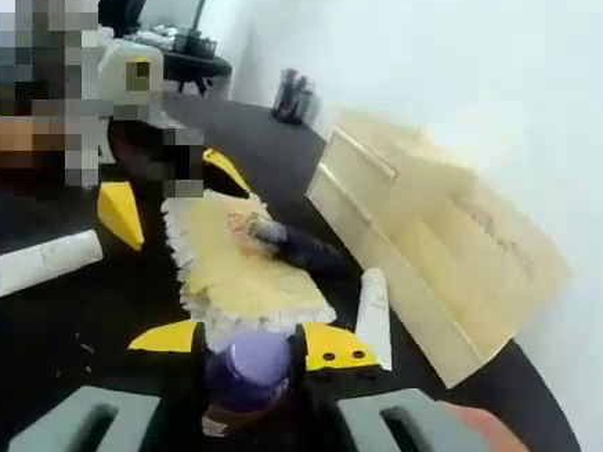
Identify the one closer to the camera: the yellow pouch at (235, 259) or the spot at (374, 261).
The yellow pouch at (235, 259).

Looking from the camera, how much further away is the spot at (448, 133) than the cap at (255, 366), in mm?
355 millimetres.

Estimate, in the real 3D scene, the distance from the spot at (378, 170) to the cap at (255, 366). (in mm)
281 millimetres.

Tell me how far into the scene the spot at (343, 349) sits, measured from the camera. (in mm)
91 millimetres.

